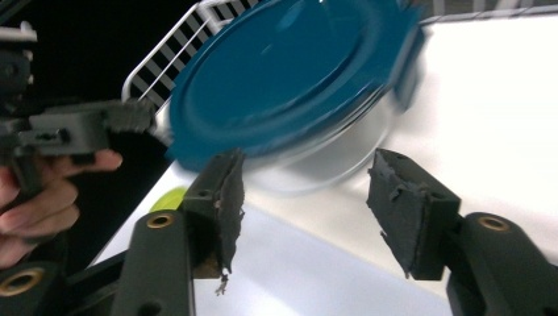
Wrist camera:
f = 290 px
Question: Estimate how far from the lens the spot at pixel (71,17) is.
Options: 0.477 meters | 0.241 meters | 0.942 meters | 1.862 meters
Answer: 0.942 meters

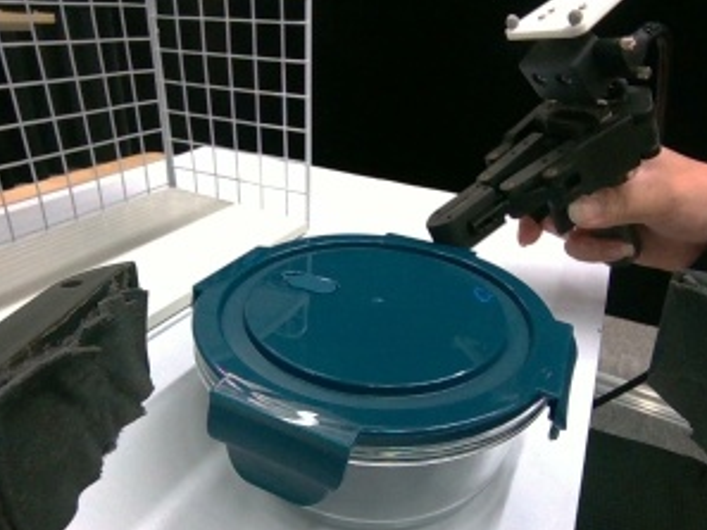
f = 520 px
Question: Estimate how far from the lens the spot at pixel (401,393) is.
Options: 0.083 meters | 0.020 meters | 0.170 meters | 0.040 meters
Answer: 0.170 meters

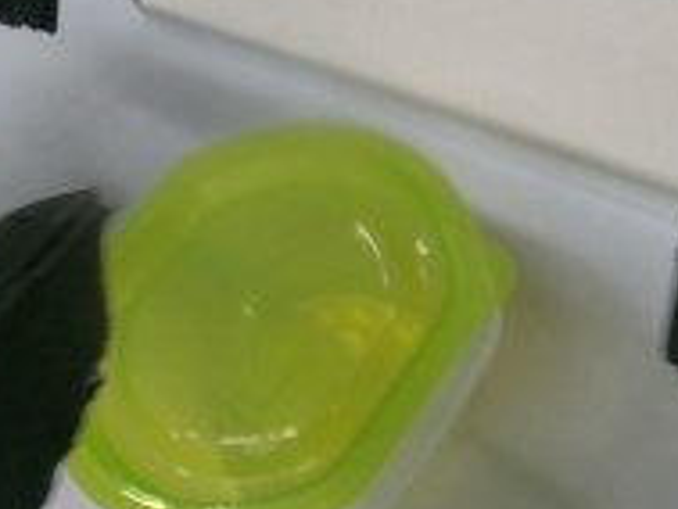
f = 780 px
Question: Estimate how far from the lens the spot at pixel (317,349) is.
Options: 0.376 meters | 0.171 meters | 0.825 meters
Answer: 0.171 meters

